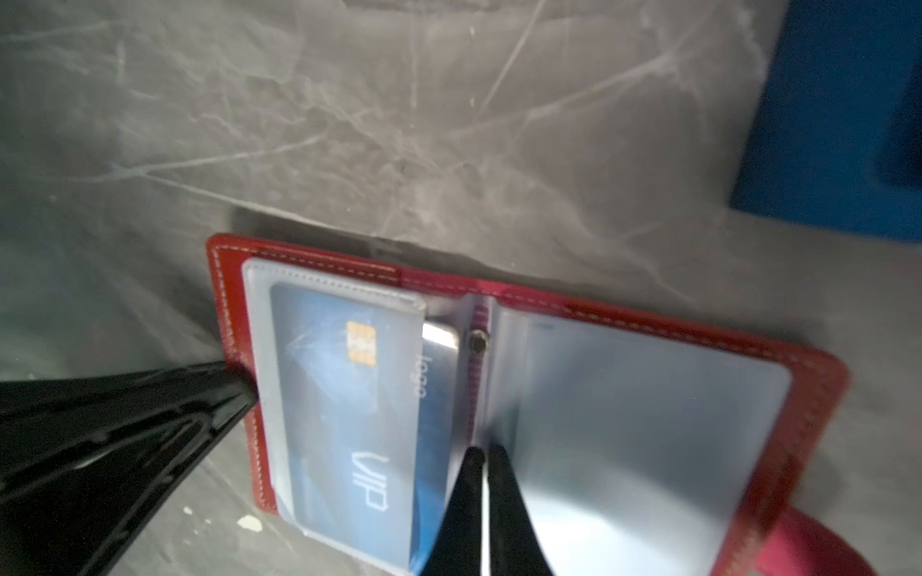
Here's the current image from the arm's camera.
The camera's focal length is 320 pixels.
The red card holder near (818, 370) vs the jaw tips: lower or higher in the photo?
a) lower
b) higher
b) higher
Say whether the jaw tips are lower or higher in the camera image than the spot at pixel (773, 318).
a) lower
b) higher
a) lower
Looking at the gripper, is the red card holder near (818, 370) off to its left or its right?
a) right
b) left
a) right
